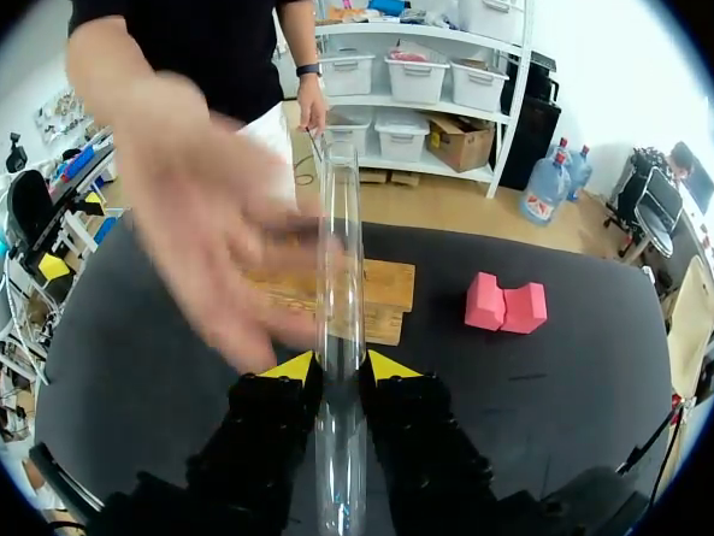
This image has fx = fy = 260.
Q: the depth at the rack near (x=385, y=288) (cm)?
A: 17.4 centimetres
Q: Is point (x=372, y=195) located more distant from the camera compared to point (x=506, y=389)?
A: yes
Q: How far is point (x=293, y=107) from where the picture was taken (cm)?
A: 258.6 centimetres
